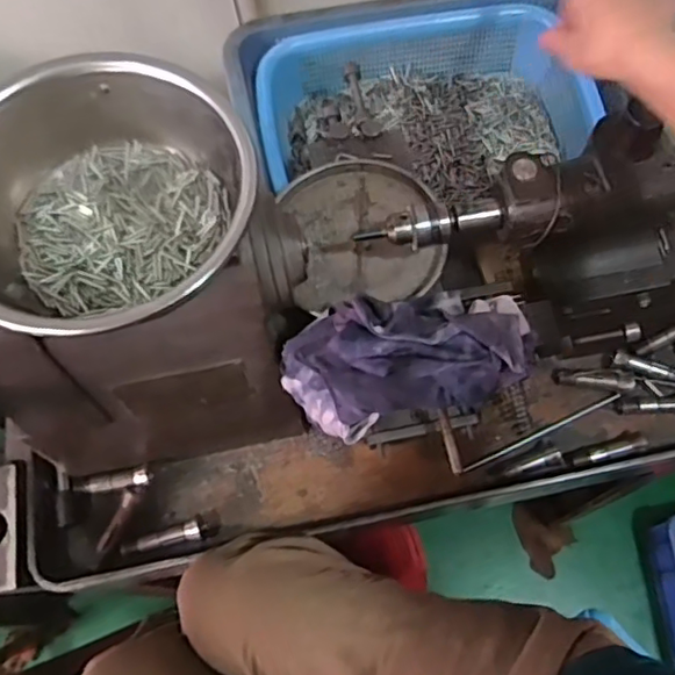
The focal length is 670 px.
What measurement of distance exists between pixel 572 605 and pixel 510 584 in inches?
5.13

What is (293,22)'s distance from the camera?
0.70 m

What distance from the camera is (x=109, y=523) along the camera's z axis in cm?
67.0

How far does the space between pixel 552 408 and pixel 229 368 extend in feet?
1.13

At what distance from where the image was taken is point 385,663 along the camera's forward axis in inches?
17.93

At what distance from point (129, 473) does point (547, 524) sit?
0.86m

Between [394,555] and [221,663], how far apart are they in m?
0.45

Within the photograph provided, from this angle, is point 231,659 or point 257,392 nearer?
point 231,659

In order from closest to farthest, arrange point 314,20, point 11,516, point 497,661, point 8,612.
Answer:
point 497,661
point 11,516
point 314,20
point 8,612

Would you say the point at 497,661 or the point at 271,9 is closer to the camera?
the point at 497,661

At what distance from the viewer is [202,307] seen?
0.46 m

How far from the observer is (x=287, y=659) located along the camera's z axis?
476 millimetres

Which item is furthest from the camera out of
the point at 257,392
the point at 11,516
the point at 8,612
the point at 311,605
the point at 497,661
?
the point at 8,612

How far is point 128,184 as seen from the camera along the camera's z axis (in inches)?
18.17

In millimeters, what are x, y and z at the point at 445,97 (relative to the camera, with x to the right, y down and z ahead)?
(125, -273, 759)

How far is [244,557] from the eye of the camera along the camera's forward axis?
53.1 centimetres

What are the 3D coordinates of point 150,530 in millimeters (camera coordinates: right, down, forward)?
(-177, 186, 656)

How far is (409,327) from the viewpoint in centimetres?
44.7

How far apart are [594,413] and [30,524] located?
55.8cm

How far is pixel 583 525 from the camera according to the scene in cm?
123.4

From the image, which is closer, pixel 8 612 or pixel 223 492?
pixel 223 492

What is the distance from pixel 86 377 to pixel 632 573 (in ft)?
3.60

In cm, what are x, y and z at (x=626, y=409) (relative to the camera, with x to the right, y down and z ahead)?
(29.8, 7.4, 65.6)
